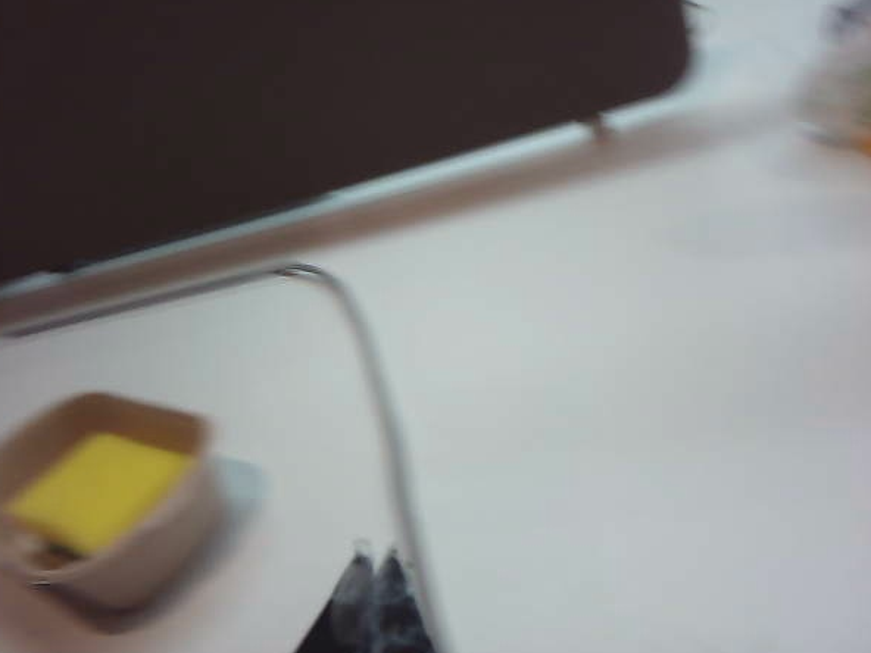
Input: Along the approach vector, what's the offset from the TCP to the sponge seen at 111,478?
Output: 0.21 metres.
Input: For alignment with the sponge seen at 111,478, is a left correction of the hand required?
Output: Yes.
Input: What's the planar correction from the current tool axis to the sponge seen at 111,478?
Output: Left 0.18 metres; down 0.20 metres.
